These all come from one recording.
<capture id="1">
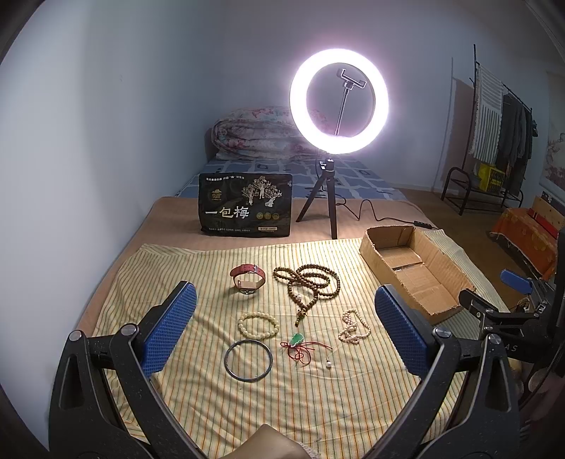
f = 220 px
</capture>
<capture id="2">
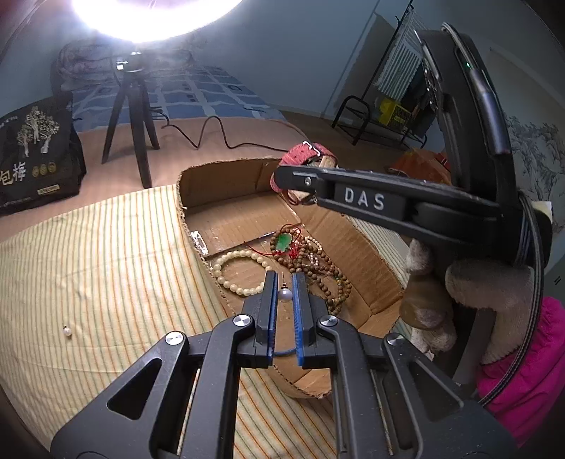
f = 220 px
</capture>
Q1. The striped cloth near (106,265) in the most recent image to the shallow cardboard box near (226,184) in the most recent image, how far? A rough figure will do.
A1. about 7 in

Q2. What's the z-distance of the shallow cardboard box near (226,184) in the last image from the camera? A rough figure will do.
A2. about 11 in

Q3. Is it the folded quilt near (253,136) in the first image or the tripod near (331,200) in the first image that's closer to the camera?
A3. the tripod

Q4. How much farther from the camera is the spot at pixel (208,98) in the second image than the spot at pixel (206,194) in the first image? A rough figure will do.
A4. 4 in

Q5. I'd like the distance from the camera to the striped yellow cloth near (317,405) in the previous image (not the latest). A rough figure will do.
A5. about 8 in

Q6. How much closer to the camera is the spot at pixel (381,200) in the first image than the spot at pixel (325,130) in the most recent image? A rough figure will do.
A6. 36 in

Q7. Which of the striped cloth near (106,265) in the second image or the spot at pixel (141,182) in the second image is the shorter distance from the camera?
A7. the striped cloth near (106,265) in the second image

